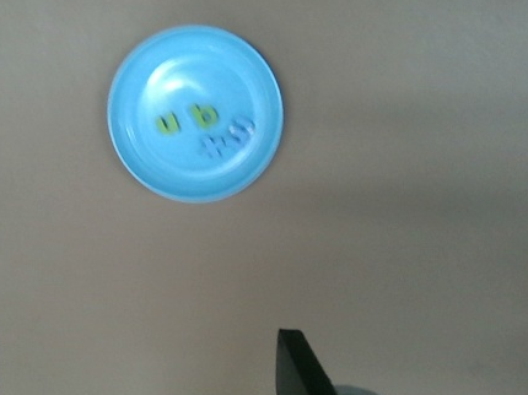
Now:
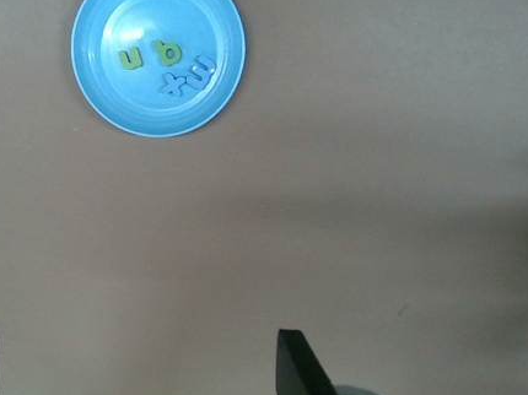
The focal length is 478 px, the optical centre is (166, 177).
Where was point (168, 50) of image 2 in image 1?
[204, 114]
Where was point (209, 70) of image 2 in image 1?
[247, 131]
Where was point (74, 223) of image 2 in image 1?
[120, 286]
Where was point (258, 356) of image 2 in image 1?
out of view
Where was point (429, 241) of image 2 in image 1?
[498, 295]
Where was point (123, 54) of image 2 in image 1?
[159, 120]
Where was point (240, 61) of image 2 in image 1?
[278, 121]
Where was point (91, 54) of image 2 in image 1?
[128, 122]
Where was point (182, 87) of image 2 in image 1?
[220, 149]
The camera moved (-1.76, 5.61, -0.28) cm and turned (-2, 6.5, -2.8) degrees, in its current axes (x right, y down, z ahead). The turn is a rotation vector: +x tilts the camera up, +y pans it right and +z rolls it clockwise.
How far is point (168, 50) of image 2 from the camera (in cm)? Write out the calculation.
In image 1: (204, 114)
Lens distortion: small
With the camera's turn undone = (204, 114) rotated by (2, -6.5, 2.8) degrees = (153, 98)
Shift in y = 98 - 50 = 48 px
Pixels from centre = 98 - 177 = -79 px
Depth = (focal length * move down - pixels from centre * move ahead) / shift = (478 * 5.61 - (-79) * (-0.28)) / 48 = (2681.58 - 22.12) / 48 = 2659.46 / 48 = 55.4 cm
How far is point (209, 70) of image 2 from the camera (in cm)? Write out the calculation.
In image 1: (247, 131)
Lens distortion: small
With the camera's turn undone = (247, 131) rotated by (2, -6.5, 2.8) degrees = (195, 117)
Shift in y = 117 - 70 = 47 px
Pixels from centre = 117 - 177 = -60 px
Depth = (focal length * move down - pixels from centre * move ahead) / shift = (478 * 5.61 - (-60) * (-0.28)) / 47 = (2681.58 - 16.8) / 47 = 2664.78 / 47 = 56.7 cm
